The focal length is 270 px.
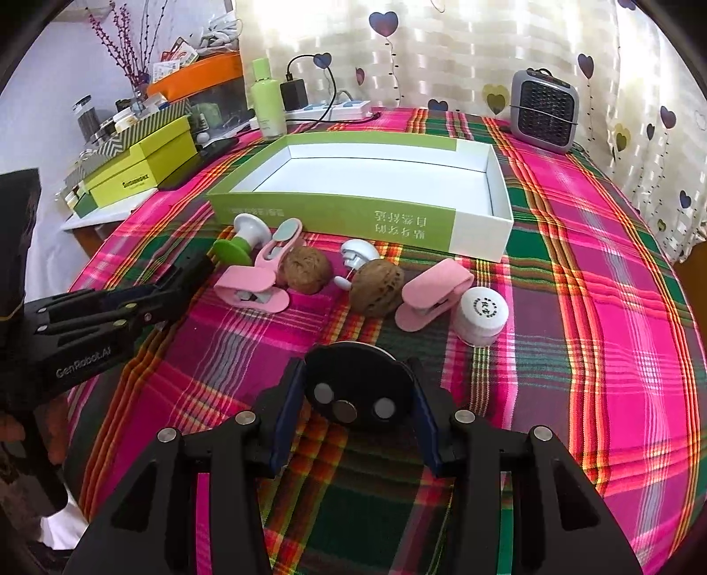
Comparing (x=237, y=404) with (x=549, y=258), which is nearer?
(x=237, y=404)

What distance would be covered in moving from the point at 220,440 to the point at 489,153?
0.30 metres

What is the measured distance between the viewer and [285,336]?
5.77 inches

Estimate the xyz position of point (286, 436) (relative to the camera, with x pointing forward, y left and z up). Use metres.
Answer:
(0.078, 0.021, -0.045)

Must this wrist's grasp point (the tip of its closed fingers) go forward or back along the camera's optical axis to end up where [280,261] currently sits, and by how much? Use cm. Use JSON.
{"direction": "forward", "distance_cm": 3.1}

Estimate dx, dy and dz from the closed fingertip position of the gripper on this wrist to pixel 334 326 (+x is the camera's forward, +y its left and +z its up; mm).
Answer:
(19, 10, 20)

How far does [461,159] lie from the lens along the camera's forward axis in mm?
244

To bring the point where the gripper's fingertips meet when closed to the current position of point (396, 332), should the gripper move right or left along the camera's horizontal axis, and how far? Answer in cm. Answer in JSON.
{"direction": "right", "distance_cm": 2.3}

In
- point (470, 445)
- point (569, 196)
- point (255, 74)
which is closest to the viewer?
point (470, 445)

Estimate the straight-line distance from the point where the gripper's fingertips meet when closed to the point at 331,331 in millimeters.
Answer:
27

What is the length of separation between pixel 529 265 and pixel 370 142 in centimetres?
20.9

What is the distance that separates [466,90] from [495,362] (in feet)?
1.96

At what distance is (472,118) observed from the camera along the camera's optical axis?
0.41 metres

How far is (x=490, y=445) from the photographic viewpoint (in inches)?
2.37

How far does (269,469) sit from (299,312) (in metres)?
0.10

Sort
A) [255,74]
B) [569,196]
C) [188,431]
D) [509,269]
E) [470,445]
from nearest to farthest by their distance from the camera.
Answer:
[470,445] → [188,431] → [509,269] → [569,196] → [255,74]

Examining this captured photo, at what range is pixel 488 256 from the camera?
0.532 ft

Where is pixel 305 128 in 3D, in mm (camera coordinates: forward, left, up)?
(415, 81, 302)

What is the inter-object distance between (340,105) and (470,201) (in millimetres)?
375

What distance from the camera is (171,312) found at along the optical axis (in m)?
0.15

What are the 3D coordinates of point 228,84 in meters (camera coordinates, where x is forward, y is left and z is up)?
(0.452, 0.294, 0.508)

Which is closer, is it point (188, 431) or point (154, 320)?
point (188, 431)

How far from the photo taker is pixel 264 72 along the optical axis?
0.31 metres

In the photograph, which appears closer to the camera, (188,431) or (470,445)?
(470,445)

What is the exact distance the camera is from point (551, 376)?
11.0cm

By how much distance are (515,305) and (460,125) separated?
0.39 meters

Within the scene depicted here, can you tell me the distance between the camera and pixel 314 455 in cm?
10.5
